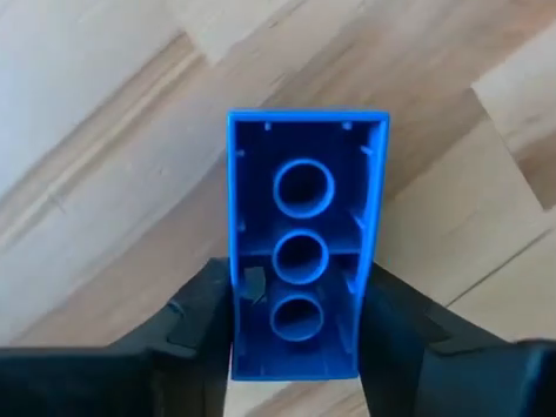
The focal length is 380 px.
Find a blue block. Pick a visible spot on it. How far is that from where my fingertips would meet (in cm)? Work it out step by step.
Where the fingertips would meet: at (291, 275), depth ≈ 11.0 cm
Blue block: at (307, 154), depth ≈ 7.7 cm
Forward = object depth - fingertip depth = 7.7 - 11.0 = -3.3 cm
Right of the fingertips ≈ 0.0 cm
Down from the fingertips ≈ -3.0 cm
Straight-line distance = √(forward² + right² + down²) = √((-3.3)² + 0.0² + (-3.0)²) = 4.5 cm
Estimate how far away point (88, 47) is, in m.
0.08
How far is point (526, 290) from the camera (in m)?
0.10
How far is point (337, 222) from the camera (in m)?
0.08
